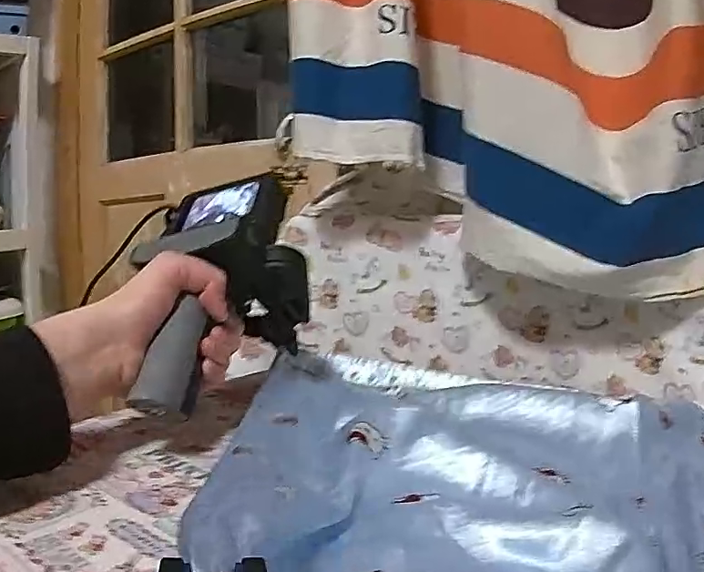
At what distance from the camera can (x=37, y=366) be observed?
0.238 meters

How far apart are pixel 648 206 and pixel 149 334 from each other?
0.411 m

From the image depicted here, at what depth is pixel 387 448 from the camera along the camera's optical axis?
0.979ft

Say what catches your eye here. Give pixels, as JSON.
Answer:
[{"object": "striped curtain", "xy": [621, 44]}]

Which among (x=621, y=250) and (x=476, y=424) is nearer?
(x=476, y=424)

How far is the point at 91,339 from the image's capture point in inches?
10.60

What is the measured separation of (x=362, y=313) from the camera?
67.3cm

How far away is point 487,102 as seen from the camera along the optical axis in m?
0.503

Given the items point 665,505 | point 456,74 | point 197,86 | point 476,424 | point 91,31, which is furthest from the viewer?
point 91,31

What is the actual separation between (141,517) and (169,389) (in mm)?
73

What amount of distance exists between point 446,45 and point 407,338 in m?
0.349

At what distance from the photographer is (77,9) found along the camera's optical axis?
1158 millimetres

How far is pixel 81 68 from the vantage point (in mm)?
1180

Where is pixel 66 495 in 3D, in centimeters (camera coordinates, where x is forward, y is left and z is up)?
(24.3, 14.5, -10.4)

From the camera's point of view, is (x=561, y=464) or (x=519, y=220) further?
(x=519, y=220)

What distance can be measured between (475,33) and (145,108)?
2.739 feet

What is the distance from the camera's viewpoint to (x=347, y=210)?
2.300 ft

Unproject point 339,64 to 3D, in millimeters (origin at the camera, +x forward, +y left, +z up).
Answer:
(575, 2, 241)
